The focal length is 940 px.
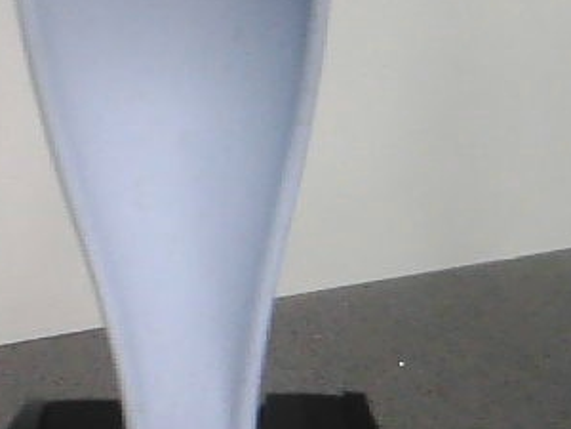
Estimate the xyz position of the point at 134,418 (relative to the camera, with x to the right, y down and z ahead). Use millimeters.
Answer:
(-16, 22, 99)

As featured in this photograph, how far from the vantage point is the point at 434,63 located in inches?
28.13

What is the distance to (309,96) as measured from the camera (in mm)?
104

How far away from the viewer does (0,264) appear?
67.6 cm

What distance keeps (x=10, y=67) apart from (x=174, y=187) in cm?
54.7

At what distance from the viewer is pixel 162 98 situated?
0.362ft

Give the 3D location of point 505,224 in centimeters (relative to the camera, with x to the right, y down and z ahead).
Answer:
(17.8, 0.8, 78.8)

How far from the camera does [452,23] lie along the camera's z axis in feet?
2.317

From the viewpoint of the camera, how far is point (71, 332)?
714mm

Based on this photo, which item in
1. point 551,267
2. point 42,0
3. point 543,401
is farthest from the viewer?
point 551,267

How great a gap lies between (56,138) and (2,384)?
589 mm

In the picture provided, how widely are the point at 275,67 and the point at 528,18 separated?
0.655 meters

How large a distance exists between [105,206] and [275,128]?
2.1 centimetres

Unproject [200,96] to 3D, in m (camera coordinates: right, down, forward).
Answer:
(-0.010, -0.014, 0.111)

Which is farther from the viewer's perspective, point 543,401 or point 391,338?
point 391,338

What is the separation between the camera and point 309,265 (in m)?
0.752

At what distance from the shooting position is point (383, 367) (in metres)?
0.659

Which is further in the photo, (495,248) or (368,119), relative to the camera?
(495,248)

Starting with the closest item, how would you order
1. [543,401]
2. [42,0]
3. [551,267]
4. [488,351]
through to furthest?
[42,0] → [543,401] → [488,351] → [551,267]

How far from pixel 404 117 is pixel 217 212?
0.624m

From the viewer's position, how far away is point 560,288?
753 mm

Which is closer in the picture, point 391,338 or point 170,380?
point 170,380

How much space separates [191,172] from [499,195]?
687 mm
